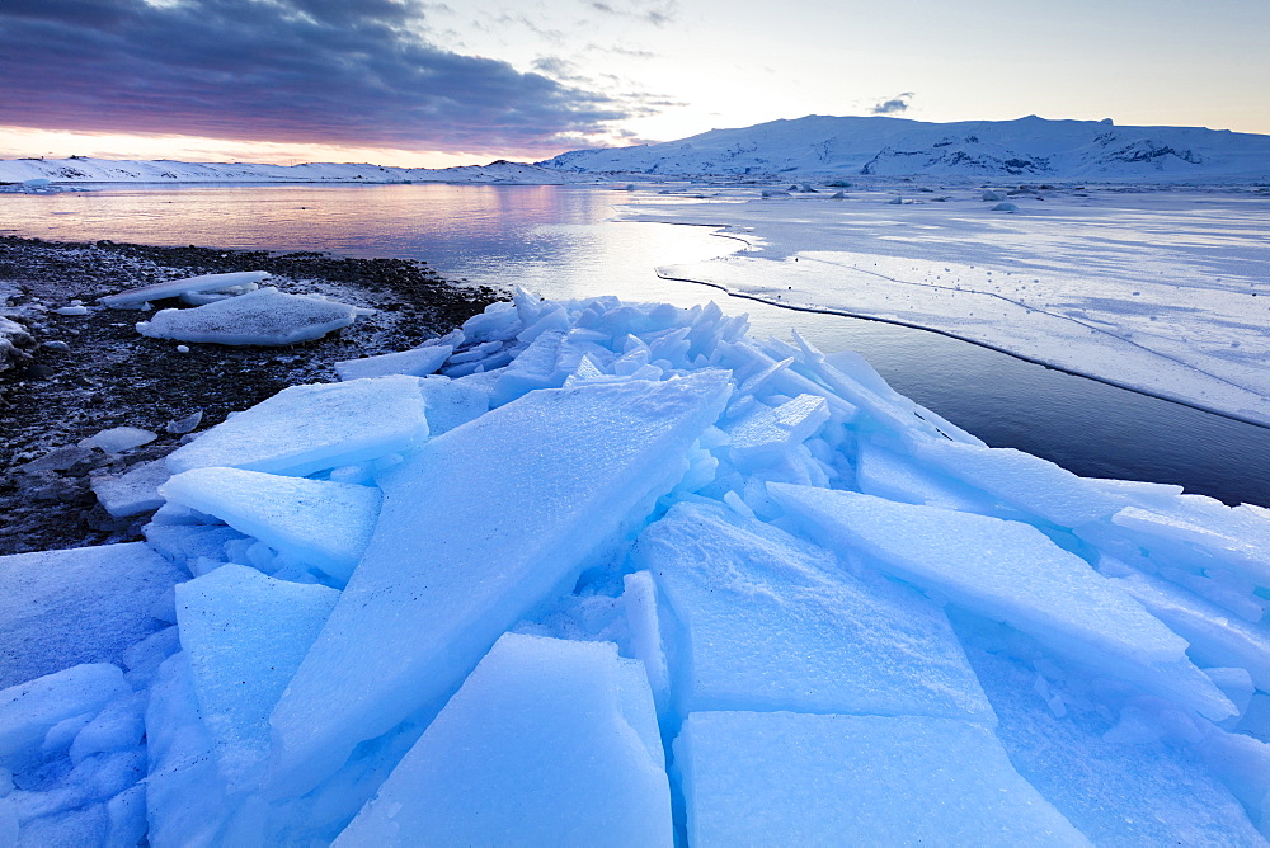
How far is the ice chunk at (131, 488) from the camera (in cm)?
252.0
